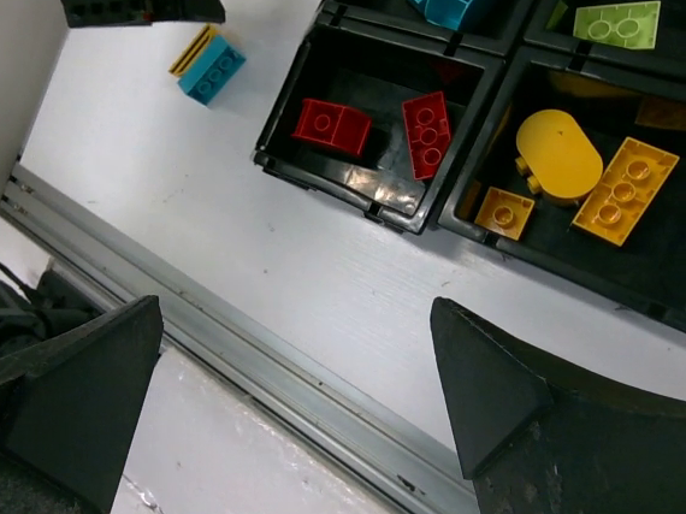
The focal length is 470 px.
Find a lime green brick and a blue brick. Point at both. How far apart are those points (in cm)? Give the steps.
Lime green brick: at (627, 25), depth ≈ 30.7 cm
Blue brick: at (218, 64), depth ≈ 45.4 cm
Gap in the image plane ≈ 30.0 cm
Depth gap = 45.4 − 30.7 = 14.7 cm
Distance = √(gap in the image plane² + depth gap²) = √(30.0² + 14.7²) = 33.4 cm
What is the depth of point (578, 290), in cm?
32.5
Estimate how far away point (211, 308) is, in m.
0.461
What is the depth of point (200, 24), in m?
0.498
